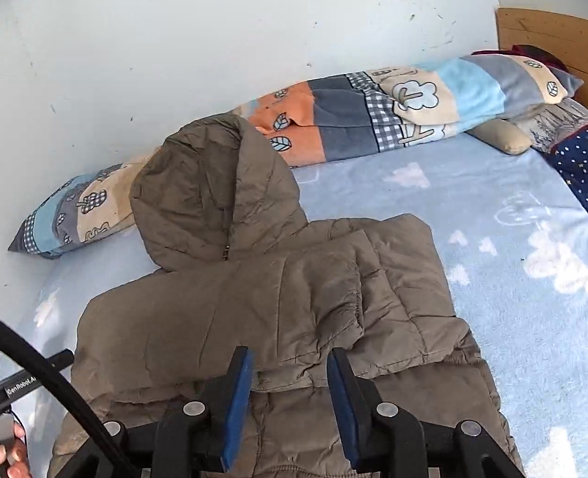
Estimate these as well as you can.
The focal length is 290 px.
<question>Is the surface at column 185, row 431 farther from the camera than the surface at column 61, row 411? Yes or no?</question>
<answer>No.</answer>
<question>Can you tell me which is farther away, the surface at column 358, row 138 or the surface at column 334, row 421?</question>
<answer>The surface at column 358, row 138.</answer>
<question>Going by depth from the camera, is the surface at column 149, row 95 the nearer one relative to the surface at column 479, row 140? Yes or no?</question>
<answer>No.</answer>
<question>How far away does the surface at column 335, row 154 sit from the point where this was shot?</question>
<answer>61.2 centimeters.</answer>
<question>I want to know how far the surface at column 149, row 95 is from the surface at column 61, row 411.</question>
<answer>108.5 centimeters.</answer>
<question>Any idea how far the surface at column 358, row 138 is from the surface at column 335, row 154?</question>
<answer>6.4 centimeters.</answer>
